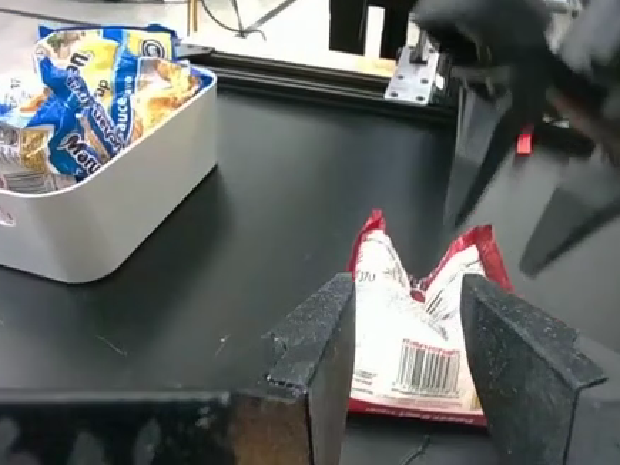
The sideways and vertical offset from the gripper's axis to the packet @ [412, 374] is 0 in right and 4 in down.
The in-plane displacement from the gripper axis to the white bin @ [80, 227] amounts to 7 in left and 2 in down.
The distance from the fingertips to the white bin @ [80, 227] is 10 in.
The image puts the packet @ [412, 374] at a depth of 9 in.
